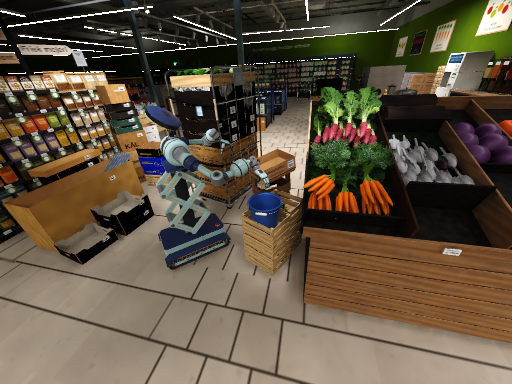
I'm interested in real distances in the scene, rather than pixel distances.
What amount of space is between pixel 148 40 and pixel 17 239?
1775.0 centimetres

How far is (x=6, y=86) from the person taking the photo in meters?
2.36

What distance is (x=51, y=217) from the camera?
6.944 ft

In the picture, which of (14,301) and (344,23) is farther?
(344,23)

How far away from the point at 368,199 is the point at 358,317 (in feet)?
3.11

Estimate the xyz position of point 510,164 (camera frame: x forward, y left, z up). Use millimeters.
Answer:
(1237, -1546, 167)

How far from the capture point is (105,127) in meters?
3.58

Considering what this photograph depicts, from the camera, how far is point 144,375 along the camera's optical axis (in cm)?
127.9

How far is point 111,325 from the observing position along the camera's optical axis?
1551 mm

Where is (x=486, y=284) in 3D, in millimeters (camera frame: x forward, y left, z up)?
(1128, -1277, -512)

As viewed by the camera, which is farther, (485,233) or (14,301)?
(14,301)

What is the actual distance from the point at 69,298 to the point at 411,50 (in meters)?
13.87

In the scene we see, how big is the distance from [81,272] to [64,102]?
2.54 meters

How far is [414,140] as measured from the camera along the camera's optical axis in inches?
57.48

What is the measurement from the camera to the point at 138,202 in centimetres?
276.7

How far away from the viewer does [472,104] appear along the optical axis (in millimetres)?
1704

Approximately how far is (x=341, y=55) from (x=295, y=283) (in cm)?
1443.6

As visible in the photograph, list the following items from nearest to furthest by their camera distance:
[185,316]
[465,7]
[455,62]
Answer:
[185,316] → [455,62] → [465,7]

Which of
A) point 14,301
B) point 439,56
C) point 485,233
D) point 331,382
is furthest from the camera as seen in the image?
point 439,56

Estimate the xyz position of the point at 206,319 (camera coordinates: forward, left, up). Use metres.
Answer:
(1.552, 0.377, -0.972)

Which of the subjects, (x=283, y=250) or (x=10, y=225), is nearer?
(x=283, y=250)

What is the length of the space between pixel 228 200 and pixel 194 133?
0.97 meters

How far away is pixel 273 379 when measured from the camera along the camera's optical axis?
4.036ft
